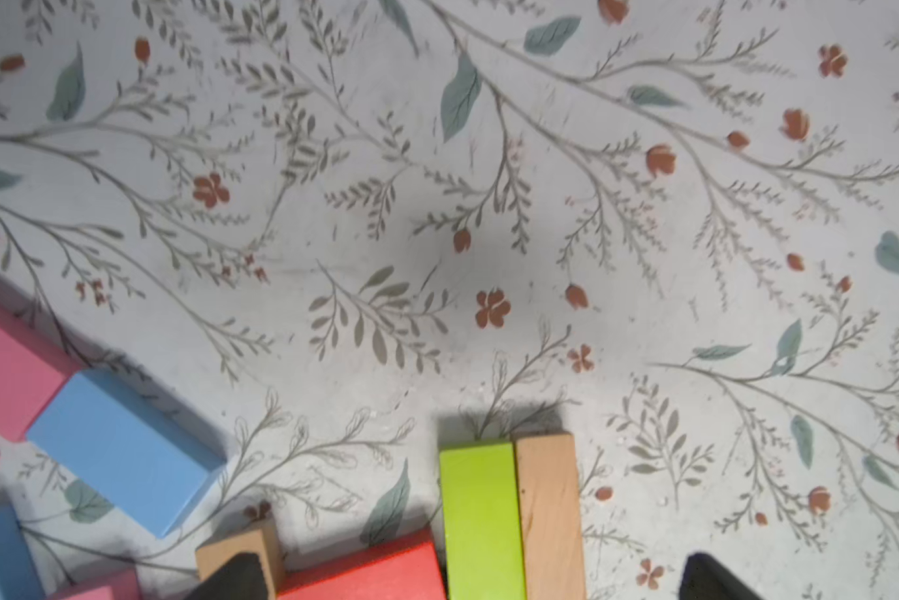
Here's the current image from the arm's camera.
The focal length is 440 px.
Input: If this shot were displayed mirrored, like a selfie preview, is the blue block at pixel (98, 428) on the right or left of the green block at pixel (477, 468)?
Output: right
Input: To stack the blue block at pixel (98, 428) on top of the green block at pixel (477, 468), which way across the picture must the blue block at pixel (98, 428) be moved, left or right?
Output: right
